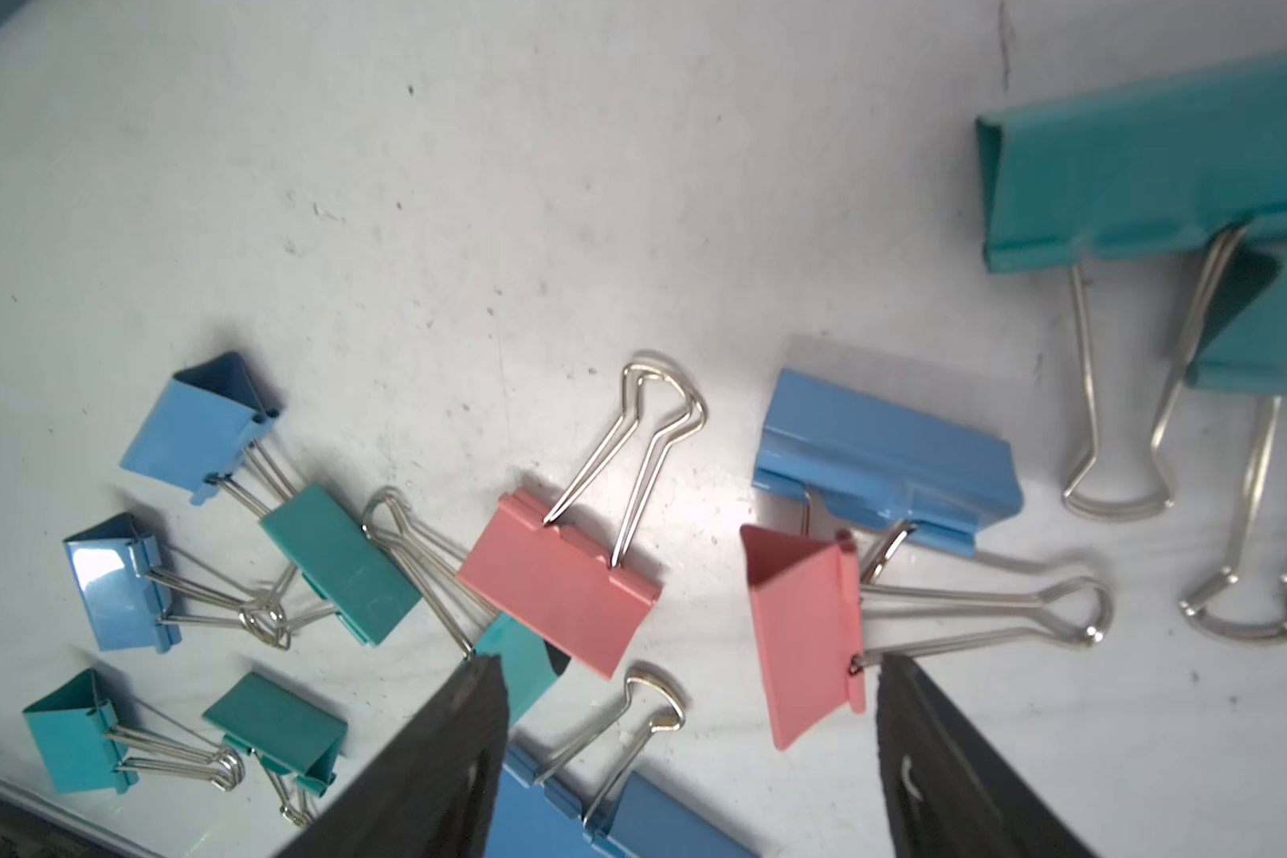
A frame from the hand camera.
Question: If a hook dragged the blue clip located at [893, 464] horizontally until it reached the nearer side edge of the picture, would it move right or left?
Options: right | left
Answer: right

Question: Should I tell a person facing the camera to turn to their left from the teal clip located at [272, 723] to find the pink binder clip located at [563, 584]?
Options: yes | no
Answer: yes

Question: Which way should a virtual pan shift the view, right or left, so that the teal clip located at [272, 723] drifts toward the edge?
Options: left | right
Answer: right

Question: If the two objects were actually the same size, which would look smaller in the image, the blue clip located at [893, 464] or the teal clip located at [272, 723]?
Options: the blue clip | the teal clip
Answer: the teal clip

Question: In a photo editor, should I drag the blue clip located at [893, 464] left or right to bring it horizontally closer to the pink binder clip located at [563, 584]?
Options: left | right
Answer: left

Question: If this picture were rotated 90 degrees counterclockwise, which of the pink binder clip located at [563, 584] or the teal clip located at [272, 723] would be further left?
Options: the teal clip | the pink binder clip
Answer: the pink binder clip

